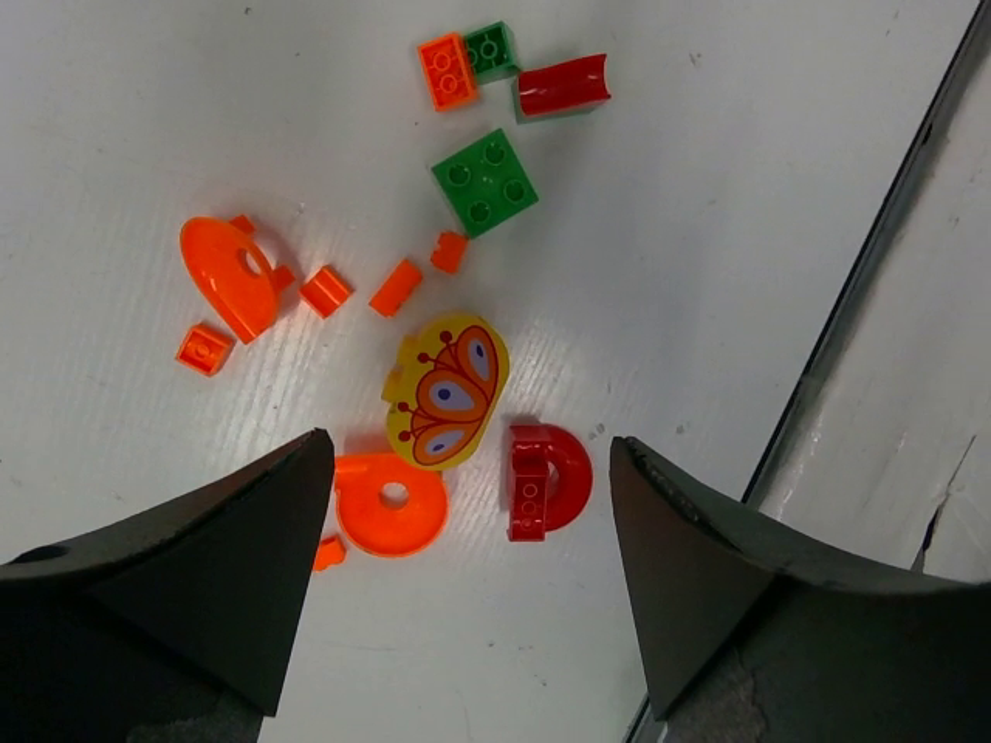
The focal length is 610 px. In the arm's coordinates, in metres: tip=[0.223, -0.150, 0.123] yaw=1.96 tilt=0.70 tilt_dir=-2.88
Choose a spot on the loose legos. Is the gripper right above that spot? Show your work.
Loose legos: pixel (483, 181)
Going straight down, the gripper lands at: (456, 377)
Error right in the picture ≈ 0.011 m
Error up in the picture ≈ 0.075 m
Picture right, in the arm's axes = (cos(yaw), sin(yaw)) = (cos(1.96), sin(1.96)) = (-0.379, 0.925)
Picture up, in the arm's axes = (-sin(yaw), cos(yaw)) = (-0.925, -0.379)
Move = error right * picture right + error up * picture up = 0.011 * (-0.379, 0.925) + 0.075 * (-0.925, -0.379) = (-0.074, -0.018) m
Goal = tip + move = (0.223, -0.150) + (-0.074, -0.018) = (0.149, -0.168) m
Length of the move = sqrt((-0.074)^2 + (-0.018)^2) = 0.076 m
Lined up (within 0.02 m)? 0.076 >= 0.02, so no
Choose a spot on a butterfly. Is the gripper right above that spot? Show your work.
Butterfly: pixel (446, 392)
Going straight down, the gripper lands at: (456, 377)
Error right in the picture ≈ -0.004 m
Error up in the picture ≈ -0.006 m
Picture right, in the arm's axes = (cos(yaw), sin(yaw)) = (cos(1.96), sin(1.96)) = (-0.379, 0.925)
Picture up, in the arm's axes = (-sin(yaw), cos(yaw)) = (-0.925, -0.379)
Move = error right * picture right + error up * picture up = -0.004 * (-0.379, 0.925) + (-0.006) * (-0.925, -0.379) = (0.007, -0.001) m
Goal = tip + move = (0.223, -0.150) + (0.007, -0.001) = (0.230, -0.151) m
Length of the move = sqrt(0.007^2 + (-0.001)^2) = 0.007 m
Lined up (within 0.02 m)? 0.007 < 0.02, so yes
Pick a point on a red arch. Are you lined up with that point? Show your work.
Red arch: pixel (545, 479)
Going straight down, the gripper lands at: (456, 377)
Error right in the picture ≈ 0.040 m
Error up in the picture ≈ -0.048 m
Picture right, in the arm's axes = (cos(yaw), sin(yaw)) = (cos(1.96), sin(1.96)) = (-0.379, 0.925)
Picture up, in the arm's axes = (-sin(yaw), cos(yaw)) = (-0.925, -0.379)
Move = error right * picture right + error up * picture up = 0.040 * (-0.379, 0.925) + (-0.048) * (-0.925, -0.379) = (0.029, 0.055) m
Goal = tip + move = (0.223, -0.150) + (0.029, 0.055) = (0.252, -0.095) m
Length of the move = sqrt(0.029^2 + 0.055^2) = 0.062 m
Lined up (within 0.02 m)? 0.062 >= 0.02, so no
